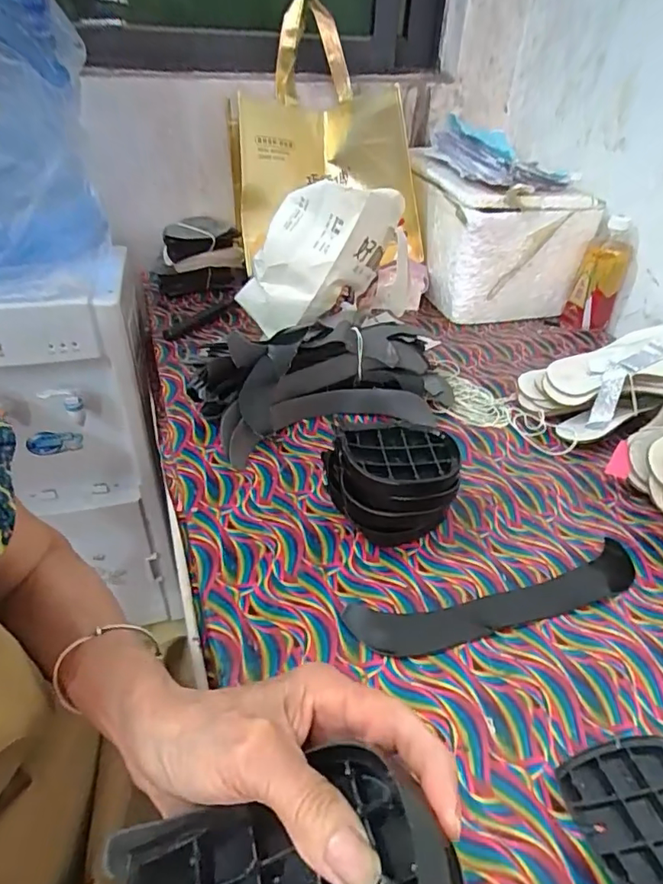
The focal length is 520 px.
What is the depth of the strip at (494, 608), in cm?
46.3
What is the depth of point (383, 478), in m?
0.458
